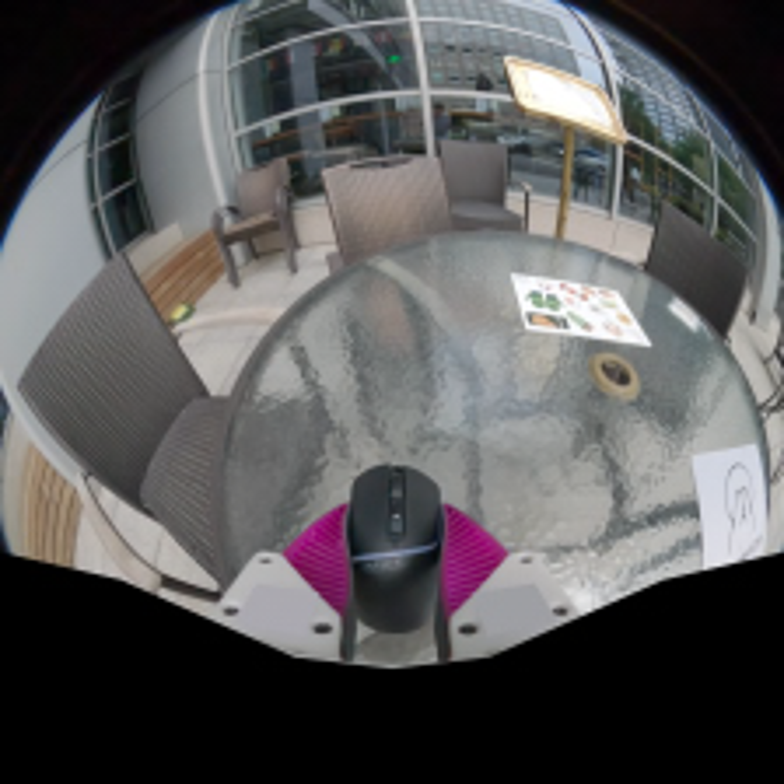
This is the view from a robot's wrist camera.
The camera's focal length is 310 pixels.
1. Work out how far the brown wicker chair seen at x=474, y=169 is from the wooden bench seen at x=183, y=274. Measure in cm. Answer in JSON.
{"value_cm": 253.0}
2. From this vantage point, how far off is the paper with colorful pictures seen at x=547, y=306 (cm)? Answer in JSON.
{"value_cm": 39.7}
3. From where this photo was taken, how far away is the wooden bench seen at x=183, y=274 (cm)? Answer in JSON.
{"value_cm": 205.4}
